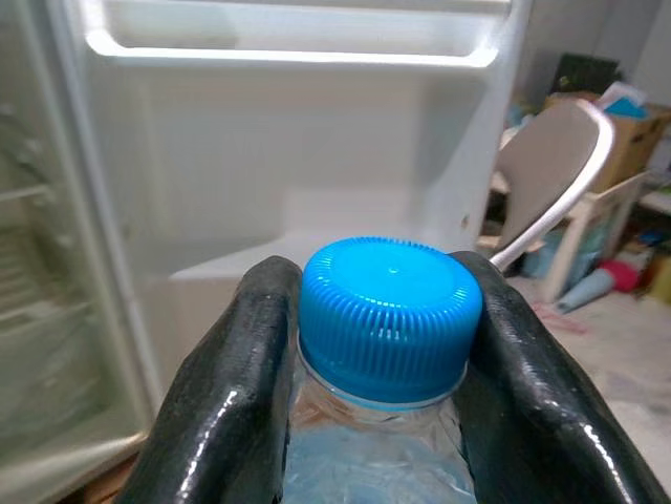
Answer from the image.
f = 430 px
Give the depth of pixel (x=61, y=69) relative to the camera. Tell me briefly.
327 mm from the camera.

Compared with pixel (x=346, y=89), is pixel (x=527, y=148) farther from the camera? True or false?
True.

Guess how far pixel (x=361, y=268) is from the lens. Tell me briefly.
Pixel (x=361, y=268) sits about 74 mm away.

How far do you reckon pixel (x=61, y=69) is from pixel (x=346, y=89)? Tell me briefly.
Roughly 245 mm in a straight line.

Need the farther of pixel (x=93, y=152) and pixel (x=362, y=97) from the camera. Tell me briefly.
Pixel (x=362, y=97) is further away.

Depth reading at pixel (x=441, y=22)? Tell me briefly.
Around 367 mm.

